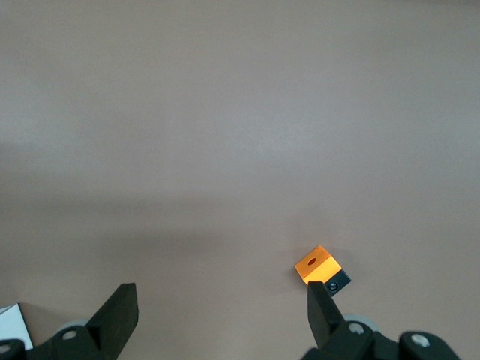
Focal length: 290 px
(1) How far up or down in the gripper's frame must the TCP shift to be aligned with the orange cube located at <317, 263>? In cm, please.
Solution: down 14.6
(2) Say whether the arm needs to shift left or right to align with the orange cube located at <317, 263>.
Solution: right
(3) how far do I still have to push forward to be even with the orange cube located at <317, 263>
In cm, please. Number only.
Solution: 38.4
